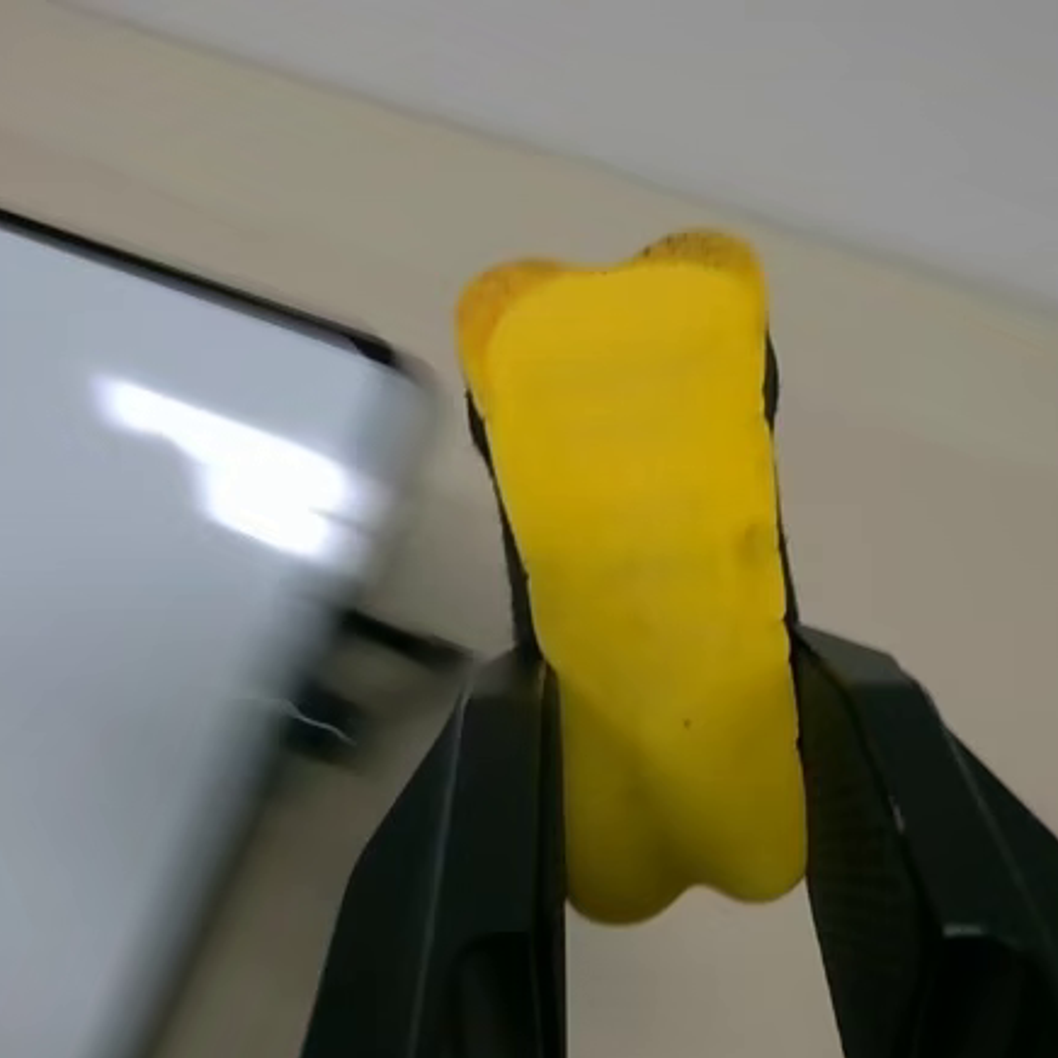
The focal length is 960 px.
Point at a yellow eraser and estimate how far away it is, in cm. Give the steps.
Pixel: (646, 617)
Edge pixels: (603, 269), (707, 883)
Apparent size = sqrt((707 - 603)**2 + (883 - 269)**2) = 623 px
Actual size ~ 6.0 cm
Distance = focal length * actual size / apparent size = 960 * 6.0 / 623 = 9.2 cm
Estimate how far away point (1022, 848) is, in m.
0.067
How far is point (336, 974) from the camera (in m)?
0.061
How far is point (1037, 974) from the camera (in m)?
0.061
